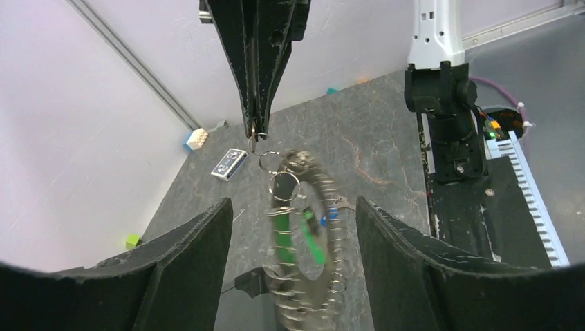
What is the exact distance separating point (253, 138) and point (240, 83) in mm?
43

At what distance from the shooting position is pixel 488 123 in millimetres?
485

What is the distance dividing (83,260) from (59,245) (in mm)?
58

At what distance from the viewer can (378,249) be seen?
0.11 m

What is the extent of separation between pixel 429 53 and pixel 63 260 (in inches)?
32.10

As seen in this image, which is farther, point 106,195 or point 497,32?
point 106,195

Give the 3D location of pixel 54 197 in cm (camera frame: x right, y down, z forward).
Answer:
(-52.8, 7.2, 66.5)

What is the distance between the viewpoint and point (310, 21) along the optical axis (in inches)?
27.97

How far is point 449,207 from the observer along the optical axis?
1.382ft

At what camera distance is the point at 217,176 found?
795mm

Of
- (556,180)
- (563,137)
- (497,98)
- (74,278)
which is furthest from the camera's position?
(497,98)

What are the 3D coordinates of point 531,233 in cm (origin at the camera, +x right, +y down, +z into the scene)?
(28.4, 8.1, 34.6)

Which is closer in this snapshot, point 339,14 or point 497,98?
point 497,98

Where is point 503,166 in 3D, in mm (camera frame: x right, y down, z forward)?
(301, 2, 418)

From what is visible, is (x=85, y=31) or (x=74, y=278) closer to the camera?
(x=74, y=278)

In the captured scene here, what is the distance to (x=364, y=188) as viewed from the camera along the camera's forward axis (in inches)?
20.59

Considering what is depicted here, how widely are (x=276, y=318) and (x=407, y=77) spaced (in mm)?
364

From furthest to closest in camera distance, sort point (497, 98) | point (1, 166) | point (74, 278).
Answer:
point (1, 166)
point (497, 98)
point (74, 278)

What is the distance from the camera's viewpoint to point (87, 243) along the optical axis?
2.295ft

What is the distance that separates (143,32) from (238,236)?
0.63m

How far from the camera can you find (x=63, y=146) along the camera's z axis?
2.300 feet

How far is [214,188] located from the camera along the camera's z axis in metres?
0.77

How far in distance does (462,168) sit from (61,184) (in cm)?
81.6
